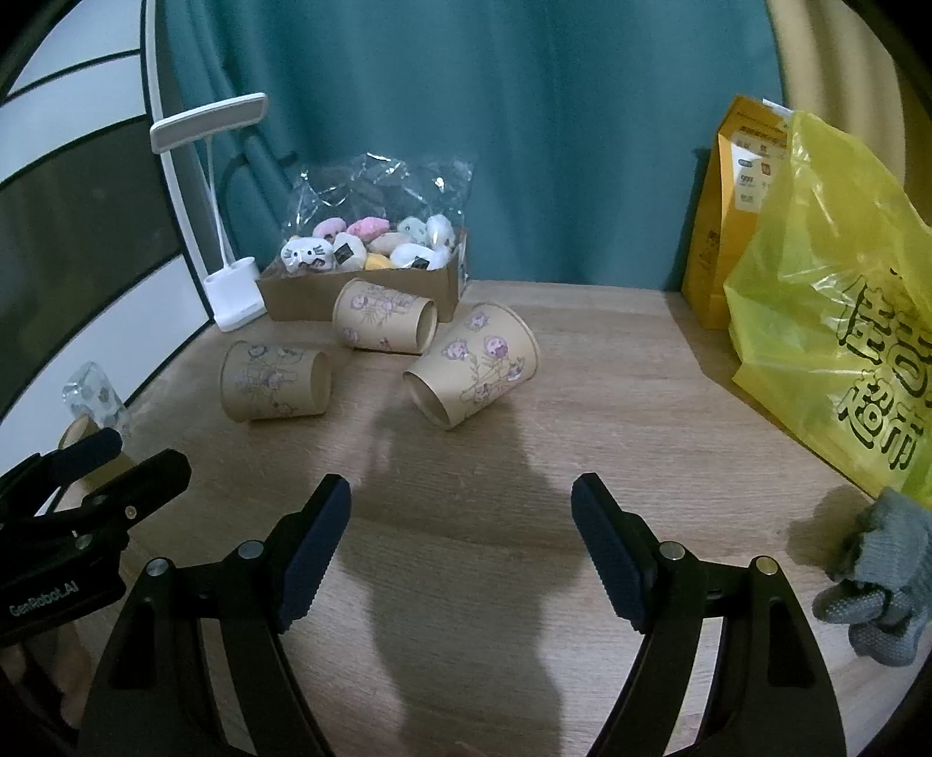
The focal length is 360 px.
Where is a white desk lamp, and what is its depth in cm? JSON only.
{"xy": [231, 290], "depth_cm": 43.7}
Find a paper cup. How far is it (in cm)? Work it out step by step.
Location: (490, 350)
Edges: (445, 333), (498, 396)
Span in the image = sqrt((498 - 445)^2 + (396 - 333)^2) = 82 px
Actual span ≈ 5.8 cm
Depth = focal length * actual span / span in the image = 360 * 5.8 / 82 = 25.5 cm
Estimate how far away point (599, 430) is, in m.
0.24
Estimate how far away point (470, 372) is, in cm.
23.5
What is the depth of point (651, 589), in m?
0.06
